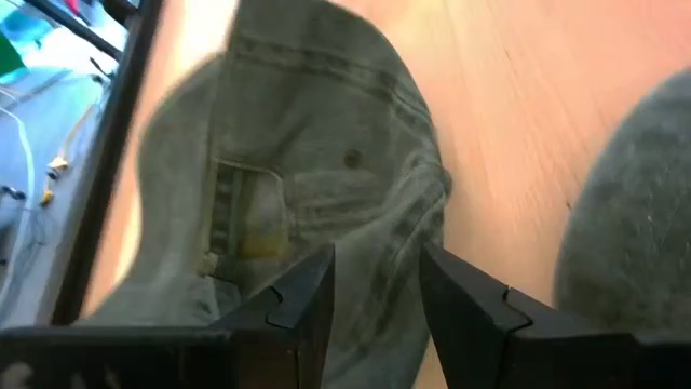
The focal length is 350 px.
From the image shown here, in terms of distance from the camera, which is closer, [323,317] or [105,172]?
[323,317]

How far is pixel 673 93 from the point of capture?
0.330 ft

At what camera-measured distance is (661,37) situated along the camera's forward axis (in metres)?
0.140

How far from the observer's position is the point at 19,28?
296.8 cm

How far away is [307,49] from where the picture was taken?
0.176m

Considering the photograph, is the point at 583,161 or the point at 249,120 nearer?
the point at 583,161

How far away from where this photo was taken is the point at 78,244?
26.5 cm

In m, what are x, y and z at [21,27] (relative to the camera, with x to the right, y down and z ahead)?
(-2.795, -1.452, 2.963)

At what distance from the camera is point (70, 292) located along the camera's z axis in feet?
0.827

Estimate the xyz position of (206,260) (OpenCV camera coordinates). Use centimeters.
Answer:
(-7.8, 3.4, 19.0)

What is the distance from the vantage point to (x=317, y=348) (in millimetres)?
75

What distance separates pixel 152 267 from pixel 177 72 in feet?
0.643

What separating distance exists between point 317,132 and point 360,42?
0.162ft

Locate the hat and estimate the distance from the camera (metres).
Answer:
(314, 184), 0.183 metres

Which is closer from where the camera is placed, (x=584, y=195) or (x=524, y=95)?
(x=584, y=195)

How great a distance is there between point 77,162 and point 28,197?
545mm

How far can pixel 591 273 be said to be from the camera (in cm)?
10.1

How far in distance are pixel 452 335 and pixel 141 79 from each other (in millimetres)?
381
